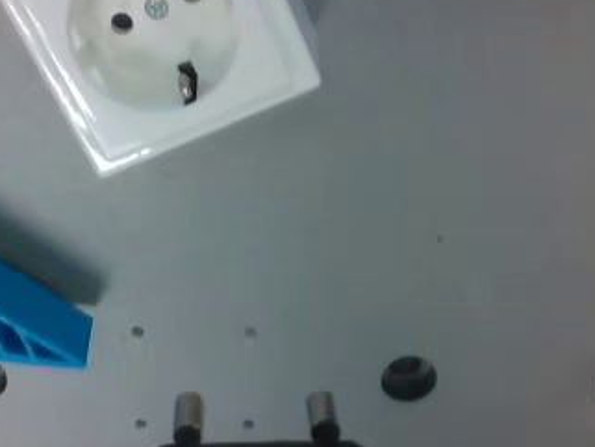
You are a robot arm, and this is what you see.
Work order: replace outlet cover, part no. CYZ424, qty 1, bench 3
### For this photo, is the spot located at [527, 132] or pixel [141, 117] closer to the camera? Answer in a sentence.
It looks like pixel [141, 117] is nearer.

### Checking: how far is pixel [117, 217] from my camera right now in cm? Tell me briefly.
Looks like 33.5 cm.

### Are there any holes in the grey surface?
Yes, several.

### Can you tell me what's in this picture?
A grey surface with drilled holes, a white wall-type power socket at the top left, part of a blue object at the left edge, and two metal cylindrical tips at the bottom.

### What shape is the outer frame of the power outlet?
It looks square, with one corner pointing down.

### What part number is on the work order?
The part number is CYZ424.

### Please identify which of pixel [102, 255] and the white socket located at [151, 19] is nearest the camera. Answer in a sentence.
Pretty sure it's the white socket located at [151, 19].

